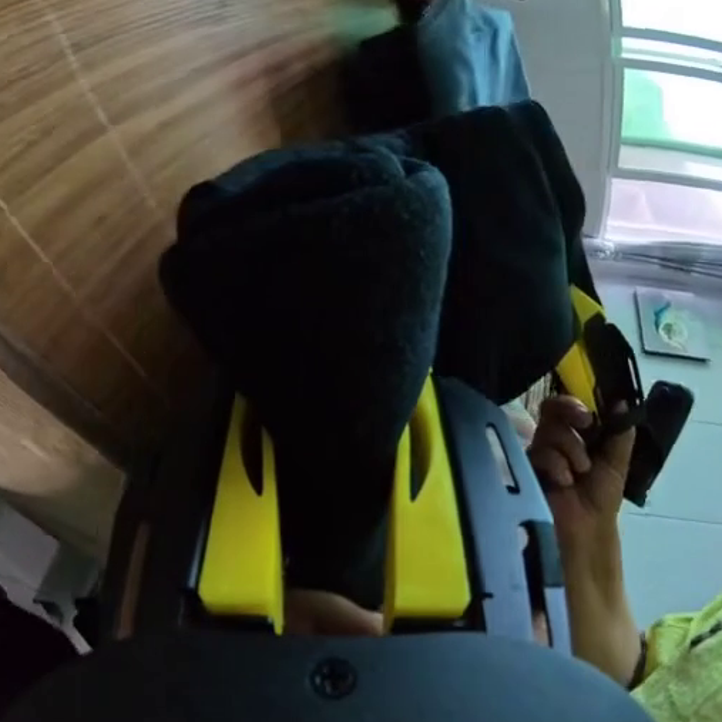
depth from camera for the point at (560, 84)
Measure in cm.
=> The depth is 180.2 cm.
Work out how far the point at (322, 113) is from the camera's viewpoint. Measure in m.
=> Depth: 0.357 m.
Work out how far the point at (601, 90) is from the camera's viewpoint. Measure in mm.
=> Maybe 1741 mm.
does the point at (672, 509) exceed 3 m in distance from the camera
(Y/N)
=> N
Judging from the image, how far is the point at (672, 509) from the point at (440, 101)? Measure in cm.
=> Roughly 215.6 cm in a straight line.
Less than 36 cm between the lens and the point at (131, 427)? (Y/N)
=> Y
